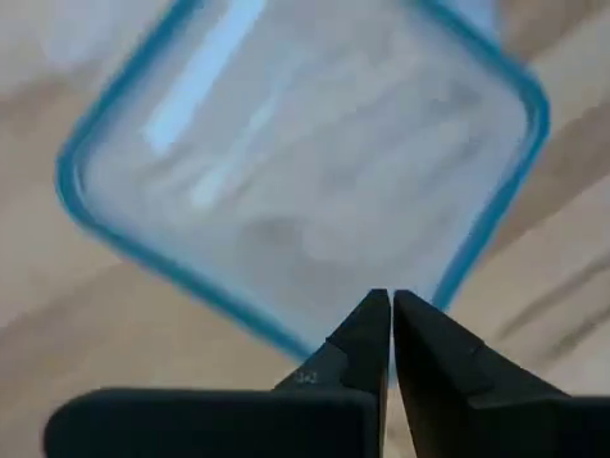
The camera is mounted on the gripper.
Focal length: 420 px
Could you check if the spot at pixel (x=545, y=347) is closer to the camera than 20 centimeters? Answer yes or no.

No

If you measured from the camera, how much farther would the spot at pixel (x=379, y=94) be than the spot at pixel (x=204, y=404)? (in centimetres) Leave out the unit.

23.4

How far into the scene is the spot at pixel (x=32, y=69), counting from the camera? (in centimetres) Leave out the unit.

24.6

